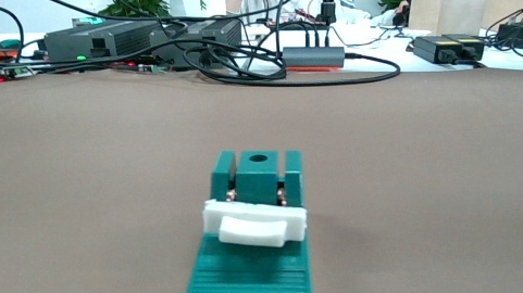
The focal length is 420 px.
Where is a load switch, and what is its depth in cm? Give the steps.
Position in the image: (248, 274)
Edges: (192, 271), (309, 271)
Size in pixels = 309 - 192 = 117 px
True size ≈ 4.2 cm
Depth = focal length · true size / size in pixels = 420 · 4.2 / 117 = 15.1 cm
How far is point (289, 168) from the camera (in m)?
0.188
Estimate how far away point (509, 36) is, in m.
0.769
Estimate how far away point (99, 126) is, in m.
0.405
